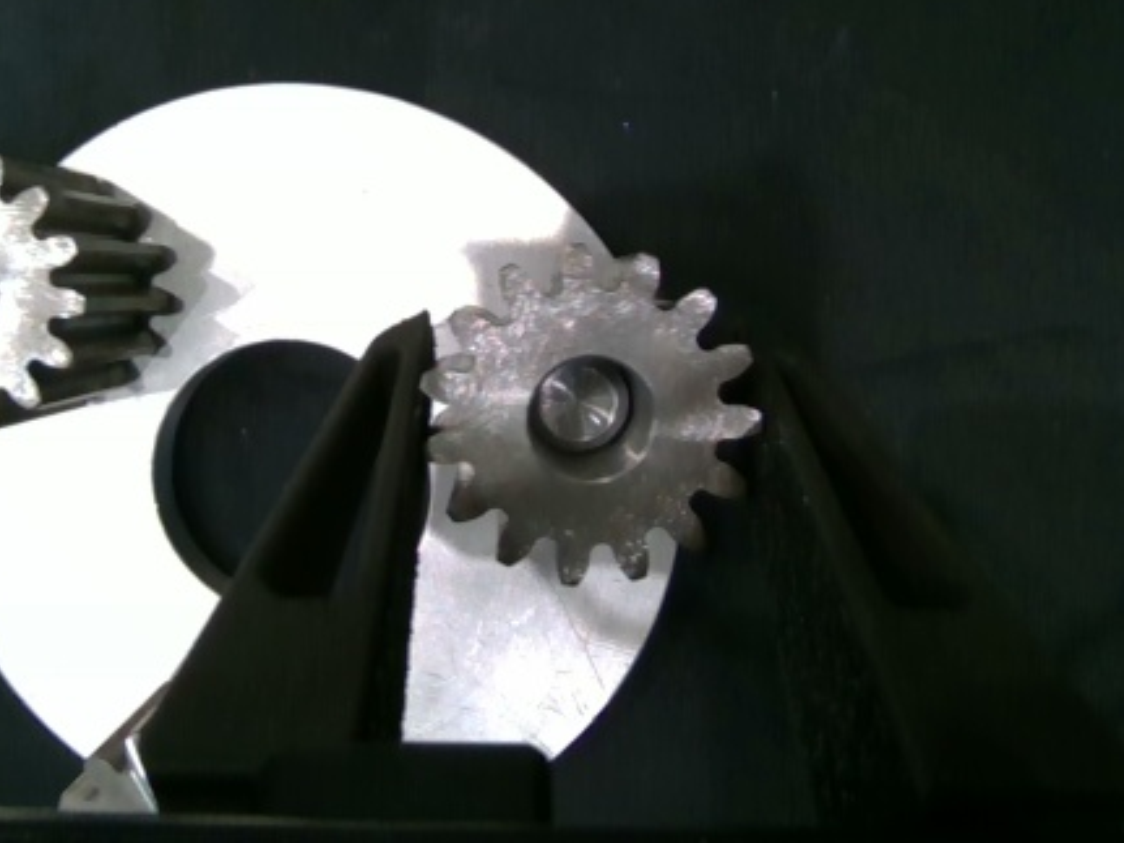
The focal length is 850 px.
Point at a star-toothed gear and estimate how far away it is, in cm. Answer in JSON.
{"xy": [588, 421], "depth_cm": 11.4}
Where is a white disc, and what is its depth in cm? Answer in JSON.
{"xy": [348, 212], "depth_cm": 14.6}
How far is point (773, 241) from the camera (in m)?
0.150
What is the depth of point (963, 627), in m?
0.075
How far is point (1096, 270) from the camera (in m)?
0.148
